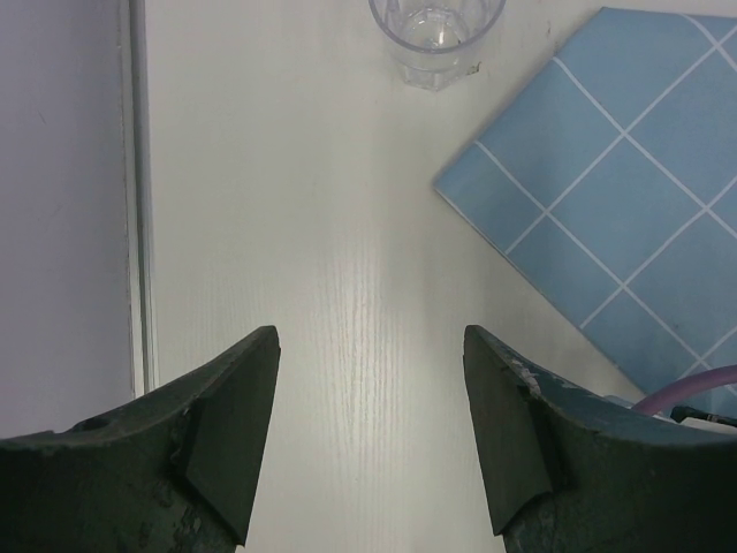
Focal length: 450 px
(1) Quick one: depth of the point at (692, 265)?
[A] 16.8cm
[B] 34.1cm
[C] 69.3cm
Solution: B
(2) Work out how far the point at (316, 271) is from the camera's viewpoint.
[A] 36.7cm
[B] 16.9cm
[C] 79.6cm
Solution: A
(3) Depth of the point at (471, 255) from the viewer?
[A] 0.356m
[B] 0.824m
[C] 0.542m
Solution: A
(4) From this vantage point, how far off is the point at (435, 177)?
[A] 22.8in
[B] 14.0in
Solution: B
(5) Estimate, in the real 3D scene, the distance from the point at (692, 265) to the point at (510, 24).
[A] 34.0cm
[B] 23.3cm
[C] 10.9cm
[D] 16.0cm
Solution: B
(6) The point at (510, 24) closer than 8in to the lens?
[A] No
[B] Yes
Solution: A
